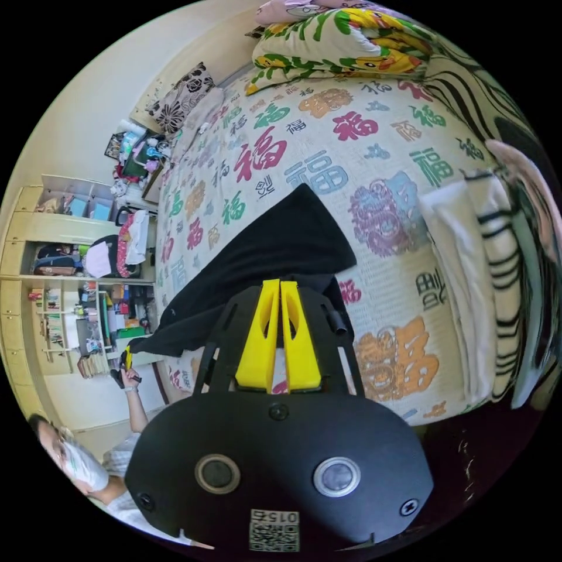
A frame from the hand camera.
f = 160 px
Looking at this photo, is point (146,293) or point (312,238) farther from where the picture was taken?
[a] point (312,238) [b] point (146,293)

b

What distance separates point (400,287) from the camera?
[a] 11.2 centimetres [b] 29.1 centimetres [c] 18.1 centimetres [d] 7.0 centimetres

b

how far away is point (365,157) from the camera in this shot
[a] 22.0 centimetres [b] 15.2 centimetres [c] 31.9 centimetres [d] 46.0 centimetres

c

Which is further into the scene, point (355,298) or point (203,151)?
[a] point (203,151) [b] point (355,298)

a

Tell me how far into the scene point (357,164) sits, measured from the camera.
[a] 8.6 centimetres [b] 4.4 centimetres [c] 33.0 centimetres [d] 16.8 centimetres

c

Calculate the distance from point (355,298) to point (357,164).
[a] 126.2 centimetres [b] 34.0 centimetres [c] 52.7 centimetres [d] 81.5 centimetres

b

